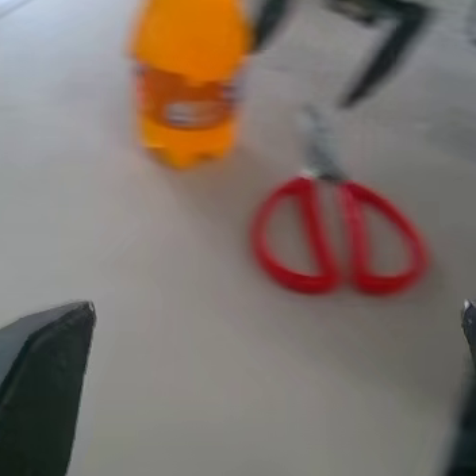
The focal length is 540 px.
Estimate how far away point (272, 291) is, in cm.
25.8
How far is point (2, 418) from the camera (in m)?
0.064
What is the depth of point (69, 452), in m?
0.086
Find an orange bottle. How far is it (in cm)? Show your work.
Position in the image: (194, 34)
Edges: (135, 65), (242, 65)
Apparent span = 242 − 135 = 107 px
Actual span ≈ 5.3 cm
Distance from the camera = focal length × actual span / apparent span = 540 × 5.3 / 107 = 26.7 cm
